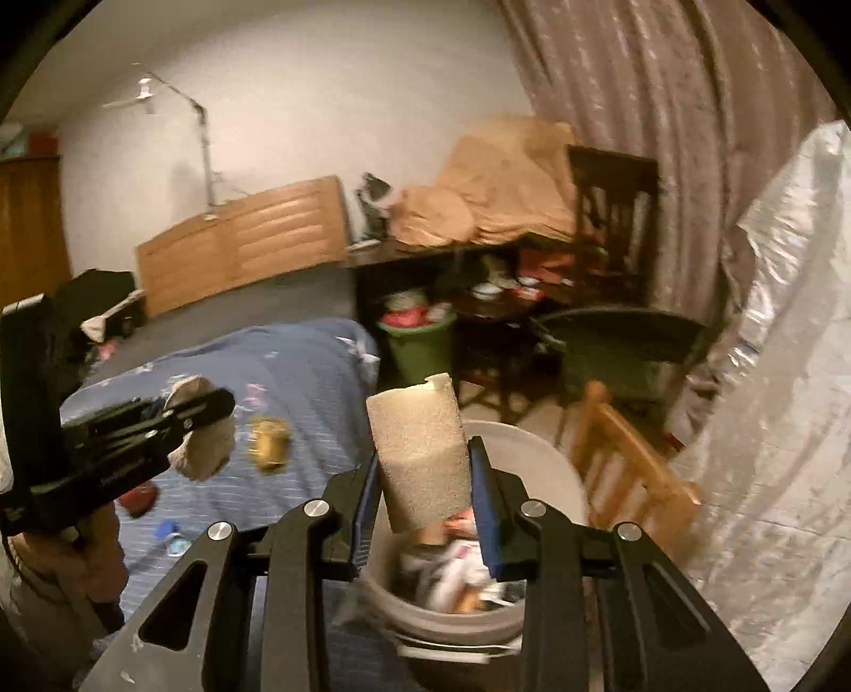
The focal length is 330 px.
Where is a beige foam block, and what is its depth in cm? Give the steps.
Position in the image: (418, 433)
Endpoints: (380, 461), (465, 443)
Size in pixels = sqrt((465 - 380)^2 + (461 - 443)^2) = 87 px
Real size ≈ 3.1 cm
Distance = focal length * real size / size in pixels = 330 * 3.1 / 87 = 11.8 cm
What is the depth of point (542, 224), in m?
1.13
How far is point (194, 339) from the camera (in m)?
1.07
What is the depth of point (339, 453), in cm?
44.3
